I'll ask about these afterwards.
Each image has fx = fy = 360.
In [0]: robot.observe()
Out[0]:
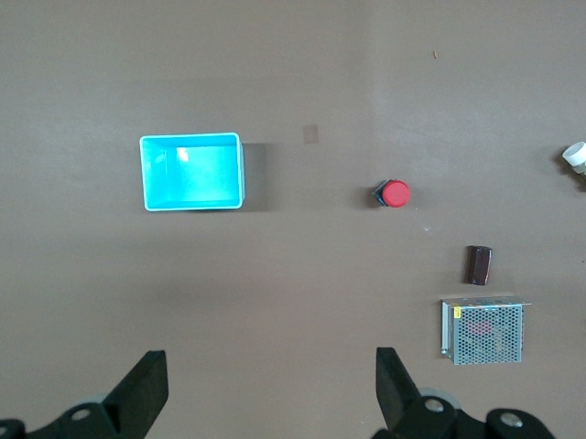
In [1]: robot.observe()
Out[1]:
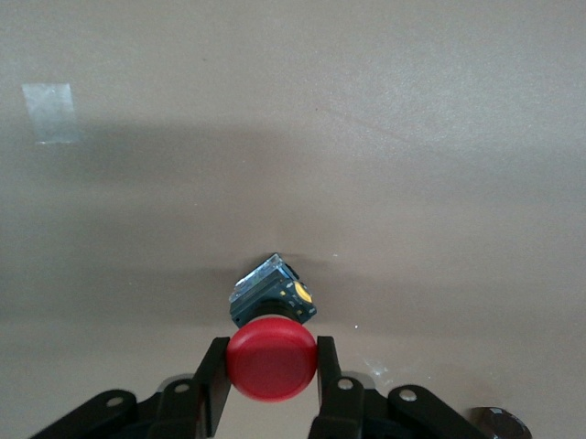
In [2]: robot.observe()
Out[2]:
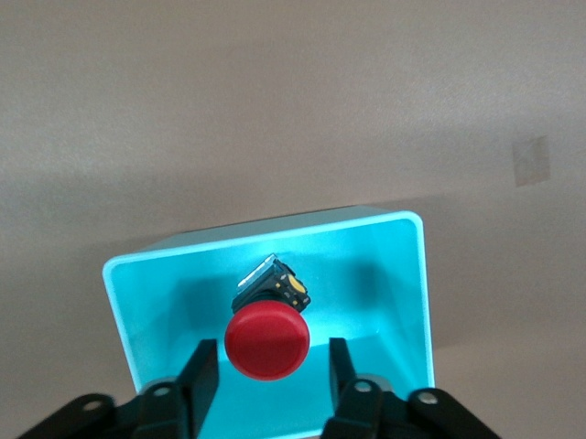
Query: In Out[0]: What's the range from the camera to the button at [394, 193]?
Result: 0.502 meters
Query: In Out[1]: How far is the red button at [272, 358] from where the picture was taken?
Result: 0.141 meters
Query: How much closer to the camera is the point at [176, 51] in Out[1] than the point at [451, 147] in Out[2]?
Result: 0.044 meters
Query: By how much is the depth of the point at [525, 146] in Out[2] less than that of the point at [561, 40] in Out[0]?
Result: 0.319 meters
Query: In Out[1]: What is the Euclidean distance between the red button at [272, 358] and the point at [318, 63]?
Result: 0.145 meters
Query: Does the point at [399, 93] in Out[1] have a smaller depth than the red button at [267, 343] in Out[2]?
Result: no
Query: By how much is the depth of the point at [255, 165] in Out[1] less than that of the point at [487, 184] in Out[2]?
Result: 0.033 meters
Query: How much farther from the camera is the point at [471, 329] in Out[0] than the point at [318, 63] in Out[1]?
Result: 0.385 meters
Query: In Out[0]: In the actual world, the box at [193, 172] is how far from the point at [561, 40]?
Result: 0.613 meters
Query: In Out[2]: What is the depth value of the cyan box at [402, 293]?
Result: 0.191 meters
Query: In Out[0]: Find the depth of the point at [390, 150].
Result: 0.570 meters
